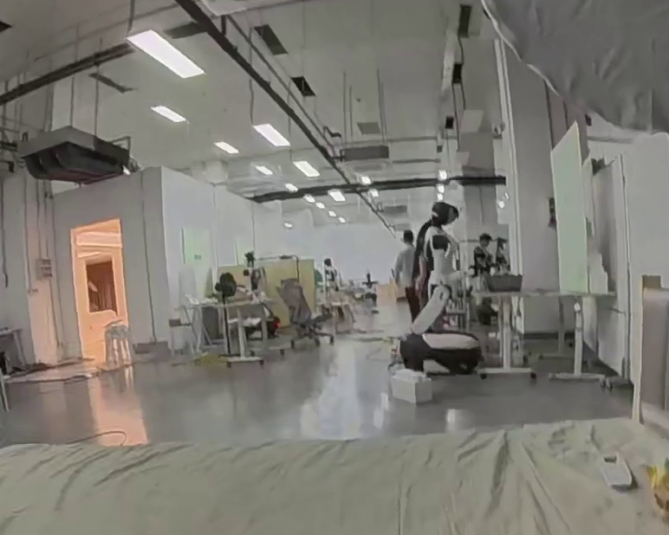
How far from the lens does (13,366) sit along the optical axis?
6684 mm

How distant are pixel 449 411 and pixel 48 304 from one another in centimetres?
699.0

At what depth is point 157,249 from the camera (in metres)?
7.39

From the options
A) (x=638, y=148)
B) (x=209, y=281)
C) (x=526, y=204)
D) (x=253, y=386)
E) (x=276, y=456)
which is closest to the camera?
(x=276, y=456)

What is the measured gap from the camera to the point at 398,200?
26.099 feet

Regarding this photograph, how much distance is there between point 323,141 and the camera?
27.617 ft

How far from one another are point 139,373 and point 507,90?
593.3 cm

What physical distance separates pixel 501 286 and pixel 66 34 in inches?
271.76

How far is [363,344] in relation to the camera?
21.640 feet

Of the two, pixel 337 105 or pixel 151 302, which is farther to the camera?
pixel 337 105

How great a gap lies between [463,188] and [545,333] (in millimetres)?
2965

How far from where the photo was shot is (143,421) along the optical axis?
3559 mm

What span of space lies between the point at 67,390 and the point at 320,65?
21.370 feet

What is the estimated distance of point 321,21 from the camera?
723.5 centimetres

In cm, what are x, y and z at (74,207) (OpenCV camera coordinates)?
(-431.7, -120.5, 762.8)

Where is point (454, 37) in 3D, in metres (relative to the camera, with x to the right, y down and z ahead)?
(1.669, -3.506, 6.835)

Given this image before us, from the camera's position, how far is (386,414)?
3.09 metres

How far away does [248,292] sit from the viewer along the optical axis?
7106mm

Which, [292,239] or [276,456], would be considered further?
[292,239]

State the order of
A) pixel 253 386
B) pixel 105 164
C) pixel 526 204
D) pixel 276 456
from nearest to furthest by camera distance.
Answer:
1. pixel 276 456
2. pixel 253 386
3. pixel 526 204
4. pixel 105 164

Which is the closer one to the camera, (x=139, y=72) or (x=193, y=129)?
(x=139, y=72)

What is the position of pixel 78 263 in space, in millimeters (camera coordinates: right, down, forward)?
(-4172, -254, 7485)

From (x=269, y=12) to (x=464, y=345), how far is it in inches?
229.75
